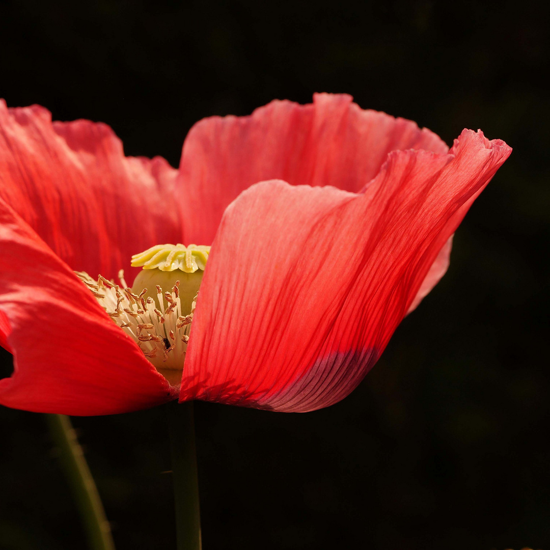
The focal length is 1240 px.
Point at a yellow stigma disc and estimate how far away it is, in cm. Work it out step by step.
Pixel: (172, 257)
Edges: (133, 259), (206, 257)
Apparent span = sqrt((206 - 133)^2 + (259 - 257)^2) = 73 px
True span ≈ 1.3 cm
Depth = focal length * true span / apparent span = 1240 * 1.3 / 73 = 22.1 cm
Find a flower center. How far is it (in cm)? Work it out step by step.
Pixel: (156, 302)
Edges: (160, 245), (160, 373)
Apparent span = 373 - 245 = 128 px
True span ≈ 2.2 cm
Depth = focal length * true span / apparent span = 1240 * 2.2 / 128 = 21.3 cm
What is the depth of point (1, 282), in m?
0.16
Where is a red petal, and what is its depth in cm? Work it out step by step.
Pixel: (323, 276)
Edges: (180, 397), (499, 141)
Apparent span = sqrt((499 - 180)^2 + (397 - 141)^2) = 409 px
True span ≈ 5.7 cm
Depth = focal length * true span / apparent span = 1240 * 5.7 / 409 = 17.3 cm
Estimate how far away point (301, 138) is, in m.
0.23
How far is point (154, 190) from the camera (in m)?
0.24
